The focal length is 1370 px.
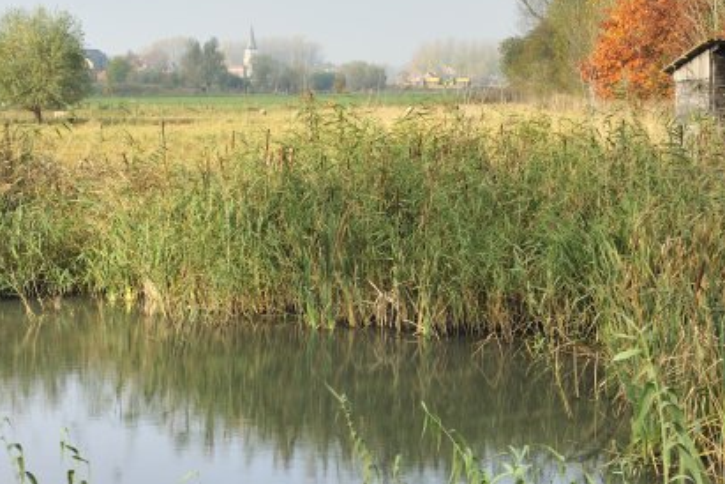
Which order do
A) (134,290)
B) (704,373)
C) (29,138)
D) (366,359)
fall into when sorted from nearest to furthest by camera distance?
1. (704,373)
2. (366,359)
3. (134,290)
4. (29,138)

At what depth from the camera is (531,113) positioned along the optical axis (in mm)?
13362

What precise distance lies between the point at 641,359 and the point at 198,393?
366cm

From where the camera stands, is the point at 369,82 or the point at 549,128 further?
the point at 369,82

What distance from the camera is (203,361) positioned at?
424 inches

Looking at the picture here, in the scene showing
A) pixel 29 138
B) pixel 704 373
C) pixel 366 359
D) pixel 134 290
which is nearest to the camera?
pixel 704 373

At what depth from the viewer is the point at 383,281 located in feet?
37.0

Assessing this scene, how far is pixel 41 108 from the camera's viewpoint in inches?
1928

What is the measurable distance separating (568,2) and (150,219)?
38765 millimetres

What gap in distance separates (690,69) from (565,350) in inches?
581

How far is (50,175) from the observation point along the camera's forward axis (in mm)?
14915

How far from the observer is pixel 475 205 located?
10.7m

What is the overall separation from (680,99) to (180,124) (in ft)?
63.3

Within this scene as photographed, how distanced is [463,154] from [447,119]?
1.20 metres

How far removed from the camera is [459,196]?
1083 cm

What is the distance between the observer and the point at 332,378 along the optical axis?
9918 millimetres

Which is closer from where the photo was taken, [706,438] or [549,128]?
[706,438]

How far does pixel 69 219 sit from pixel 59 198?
21.2 inches

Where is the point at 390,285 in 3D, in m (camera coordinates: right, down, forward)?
(0.23, 0.36, 11.39)

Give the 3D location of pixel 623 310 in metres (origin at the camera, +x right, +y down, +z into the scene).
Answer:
(1.48, 0.39, 7.80)

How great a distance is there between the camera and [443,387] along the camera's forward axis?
31.2 feet

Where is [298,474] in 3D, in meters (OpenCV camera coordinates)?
(-0.36, 1.30, 7.63)

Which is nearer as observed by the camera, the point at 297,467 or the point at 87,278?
the point at 297,467
